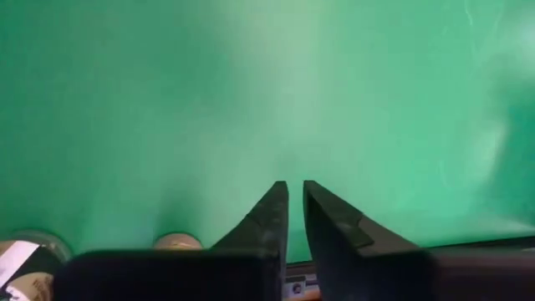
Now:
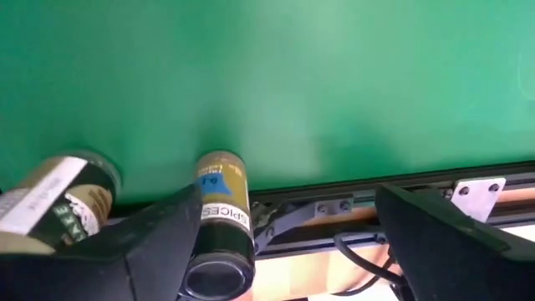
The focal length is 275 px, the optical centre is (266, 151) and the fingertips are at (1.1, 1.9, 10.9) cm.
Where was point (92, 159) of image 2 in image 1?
[44, 242]
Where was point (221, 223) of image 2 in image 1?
out of view
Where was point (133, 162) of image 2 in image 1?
[88, 243]
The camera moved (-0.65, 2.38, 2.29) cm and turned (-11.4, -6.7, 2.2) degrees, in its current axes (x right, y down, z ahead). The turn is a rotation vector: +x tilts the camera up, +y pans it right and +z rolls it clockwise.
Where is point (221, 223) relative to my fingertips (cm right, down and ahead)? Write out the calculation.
Same point in image 1: out of view, so can't triangulate
Depth by eye ≈ 15.0 cm
Right of the camera = (x − centre x) × depth ÷ focal length = (221 − 266) × 15.0 ÷ 275 = -2.5 cm
Down from the camera = (y − centre y) × depth ÷ focal length = (223 − 151) × 15.0 ÷ 275 = 3.9 cm
From the fingertips = (right, down, depth) − fingertips = (-2.5, 3.9, 15.0) − (1.1, 1.9, 10.9) = (-3.6, 2.0, 4.1) cm
Between the fingers? no
